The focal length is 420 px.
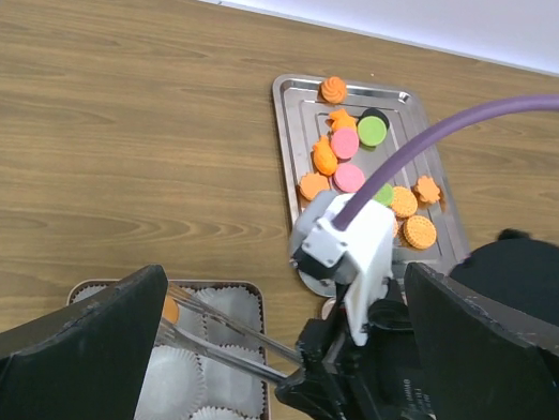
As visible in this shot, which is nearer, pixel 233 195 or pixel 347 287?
pixel 347 287

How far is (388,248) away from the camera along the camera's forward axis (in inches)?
8.47

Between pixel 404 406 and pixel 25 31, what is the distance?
617 mm

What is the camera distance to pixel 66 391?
0.085 metres

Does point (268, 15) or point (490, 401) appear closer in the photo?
point (490, 401)

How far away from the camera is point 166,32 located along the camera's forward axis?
617 millimetres

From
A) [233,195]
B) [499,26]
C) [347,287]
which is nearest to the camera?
[347,287]

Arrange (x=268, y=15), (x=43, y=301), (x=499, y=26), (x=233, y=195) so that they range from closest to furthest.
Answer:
(x=43, y=301)
(x=233, y=195)
(x=268, y=15)
(x=499, y=26)

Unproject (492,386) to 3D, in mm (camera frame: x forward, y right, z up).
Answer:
(83, 44, -36)

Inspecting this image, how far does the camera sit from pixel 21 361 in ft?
0.236

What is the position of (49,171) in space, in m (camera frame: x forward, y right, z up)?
(0.471, -0.256, 0.042)

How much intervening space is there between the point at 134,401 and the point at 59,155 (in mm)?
435

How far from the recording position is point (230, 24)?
0.661 m

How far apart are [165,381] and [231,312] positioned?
9.2cm

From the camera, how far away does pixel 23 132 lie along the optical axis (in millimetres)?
485

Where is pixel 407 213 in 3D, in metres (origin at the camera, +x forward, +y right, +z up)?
(0.566, 0.174, -0.005)

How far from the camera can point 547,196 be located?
679mm

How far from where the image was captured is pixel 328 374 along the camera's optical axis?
23.0 cm

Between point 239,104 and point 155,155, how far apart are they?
0.476 feet

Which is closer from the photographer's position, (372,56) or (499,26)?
(372,56)

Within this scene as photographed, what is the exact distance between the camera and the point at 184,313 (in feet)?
1.391

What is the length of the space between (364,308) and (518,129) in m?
0.684

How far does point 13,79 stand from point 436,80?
644mm
